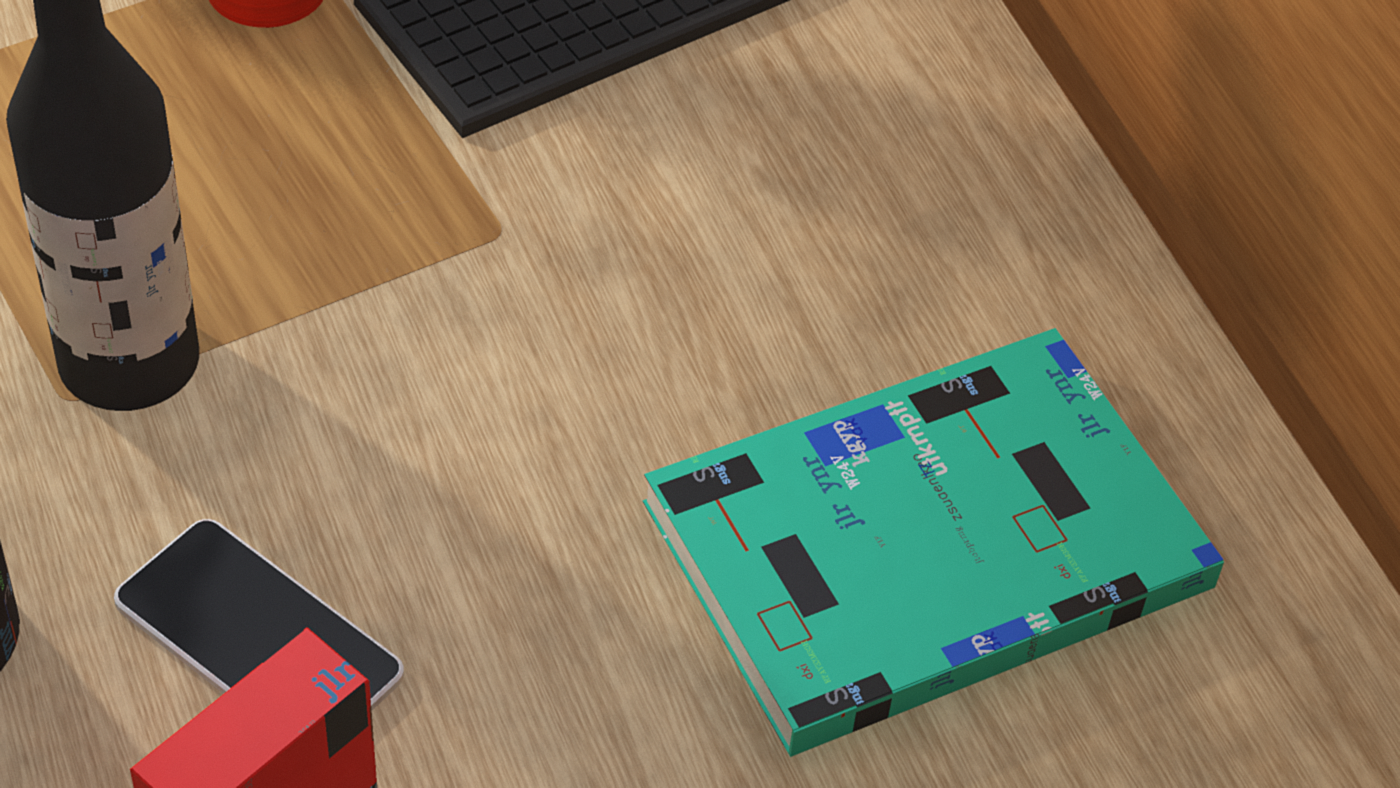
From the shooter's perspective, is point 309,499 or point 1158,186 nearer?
point 309,499

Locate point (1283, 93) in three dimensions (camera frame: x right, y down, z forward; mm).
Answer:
(313, -161, 1449)

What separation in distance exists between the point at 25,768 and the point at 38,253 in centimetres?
25.8

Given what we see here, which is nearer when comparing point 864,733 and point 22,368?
point 864,733

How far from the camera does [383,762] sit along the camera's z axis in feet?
4.30

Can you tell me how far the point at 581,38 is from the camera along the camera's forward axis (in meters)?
1.61

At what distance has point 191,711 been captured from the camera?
1.32 metres

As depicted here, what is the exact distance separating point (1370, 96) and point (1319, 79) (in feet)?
0.15

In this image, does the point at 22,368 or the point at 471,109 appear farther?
the point at 471,109

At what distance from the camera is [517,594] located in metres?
1.38

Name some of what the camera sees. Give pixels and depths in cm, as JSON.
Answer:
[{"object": "book", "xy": [927, 538], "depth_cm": 138.3}]

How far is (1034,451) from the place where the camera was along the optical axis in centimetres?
142.2

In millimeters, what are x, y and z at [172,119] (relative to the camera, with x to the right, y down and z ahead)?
(-306, -159, 1571)

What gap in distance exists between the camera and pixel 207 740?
1100 millimetres

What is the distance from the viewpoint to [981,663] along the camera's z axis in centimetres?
134.4

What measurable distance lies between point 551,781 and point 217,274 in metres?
0.37

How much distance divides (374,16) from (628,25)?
152mm

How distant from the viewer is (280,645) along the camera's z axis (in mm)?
1340
